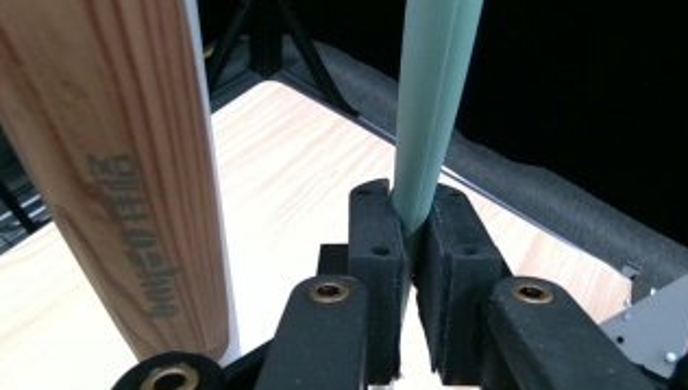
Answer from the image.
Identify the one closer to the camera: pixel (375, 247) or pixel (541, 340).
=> pixel (541, 340)
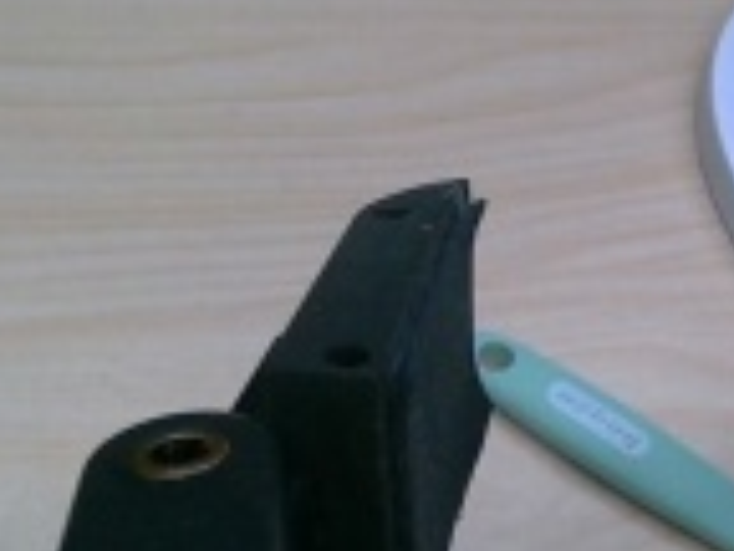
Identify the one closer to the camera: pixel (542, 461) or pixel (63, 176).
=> pixel (542, 461)
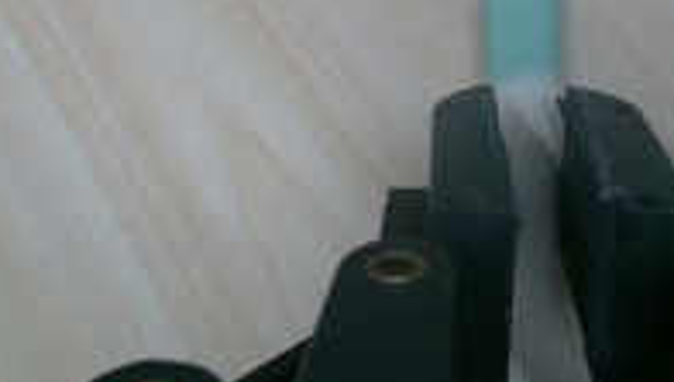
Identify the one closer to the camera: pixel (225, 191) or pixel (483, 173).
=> pixel (483, 173)
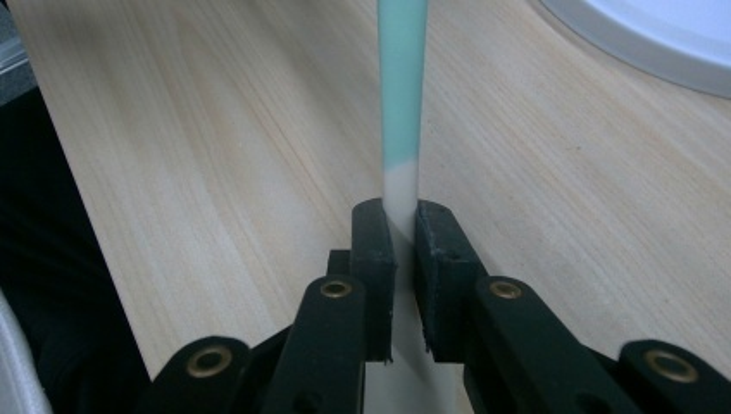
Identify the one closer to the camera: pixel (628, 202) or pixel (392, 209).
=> pixel (392, 209)
